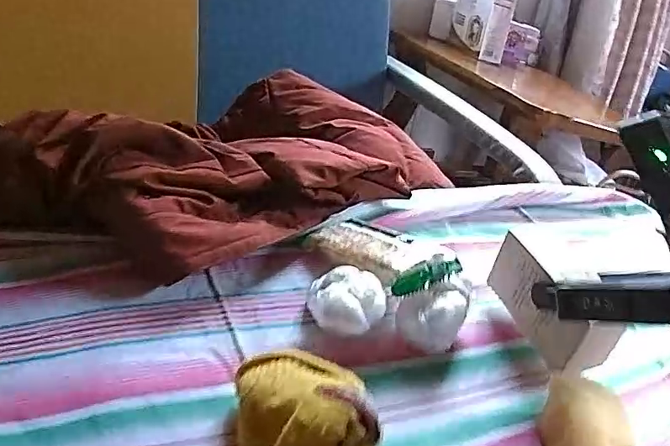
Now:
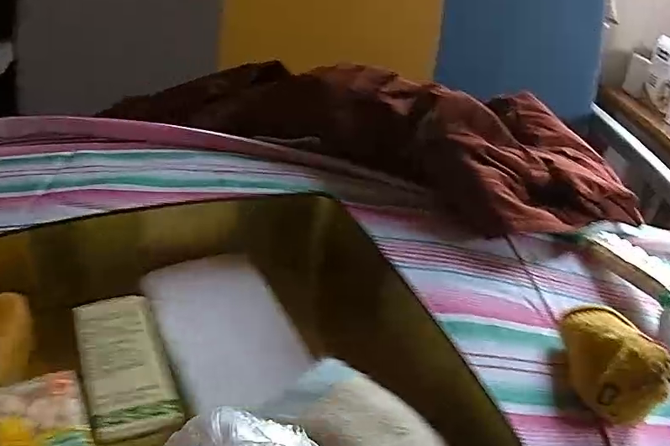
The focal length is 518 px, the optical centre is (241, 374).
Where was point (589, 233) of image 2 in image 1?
[321, 229]
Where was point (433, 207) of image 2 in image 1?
[115, 257]
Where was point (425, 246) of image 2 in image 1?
[93, 316]
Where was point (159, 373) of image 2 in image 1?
out of view
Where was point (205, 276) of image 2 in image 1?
out of view
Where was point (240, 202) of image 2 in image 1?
out of view
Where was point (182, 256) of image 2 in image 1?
out of view
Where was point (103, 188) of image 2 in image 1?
out of view
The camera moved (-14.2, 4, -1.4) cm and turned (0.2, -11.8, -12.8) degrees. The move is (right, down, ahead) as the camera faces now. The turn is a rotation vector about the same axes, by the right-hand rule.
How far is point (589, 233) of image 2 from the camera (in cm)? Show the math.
In image 1: (321, 229)
Lens distortion: too large to triangulate
Depth by eye ≈ 35.3 cm
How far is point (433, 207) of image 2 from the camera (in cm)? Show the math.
In image 1: (115, 257)
Lens distortion: too large to triangulate
Depth by eye ≈ 36.0 cm
